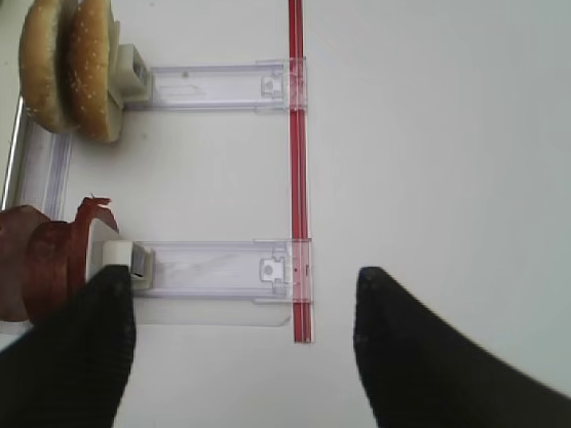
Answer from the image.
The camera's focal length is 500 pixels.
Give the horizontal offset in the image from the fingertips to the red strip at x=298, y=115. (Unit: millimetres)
Right by 38mm
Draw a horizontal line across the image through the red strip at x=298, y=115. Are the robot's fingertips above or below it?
Below
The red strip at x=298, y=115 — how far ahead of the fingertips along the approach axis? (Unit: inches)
Approximately 9.3in
